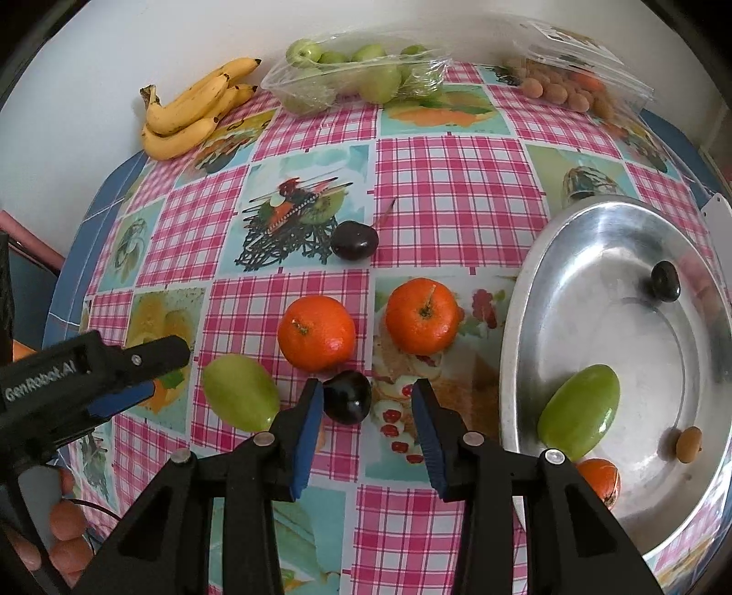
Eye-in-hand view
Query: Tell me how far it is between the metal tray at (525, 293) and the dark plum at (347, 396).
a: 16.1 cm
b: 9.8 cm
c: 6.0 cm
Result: b: 9.8 cm
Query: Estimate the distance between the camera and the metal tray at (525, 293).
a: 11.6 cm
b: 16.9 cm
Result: a: 11.6 cm
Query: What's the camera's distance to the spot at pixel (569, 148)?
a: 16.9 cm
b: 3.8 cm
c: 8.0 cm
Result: a: 16.9 cm
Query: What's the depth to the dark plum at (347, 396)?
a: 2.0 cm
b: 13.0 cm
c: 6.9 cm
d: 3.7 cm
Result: b: 13.0 cm
